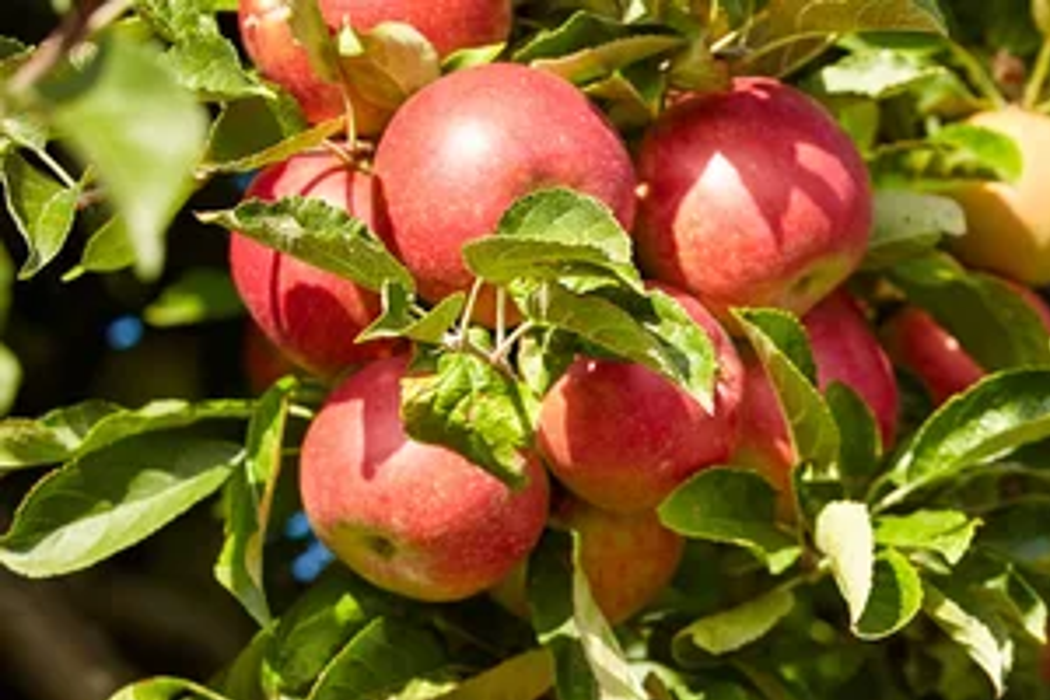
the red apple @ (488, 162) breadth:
6.8 cm
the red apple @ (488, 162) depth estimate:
117.7 cm
